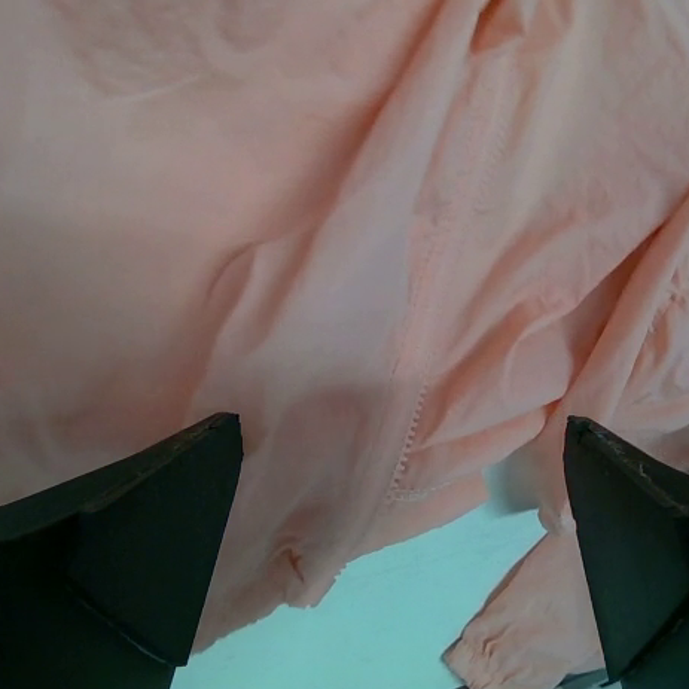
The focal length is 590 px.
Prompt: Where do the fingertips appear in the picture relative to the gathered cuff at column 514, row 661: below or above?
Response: above

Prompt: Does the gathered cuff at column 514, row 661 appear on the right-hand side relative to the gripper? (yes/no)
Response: yes

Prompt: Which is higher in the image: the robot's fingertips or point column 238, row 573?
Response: the robot's fingertips

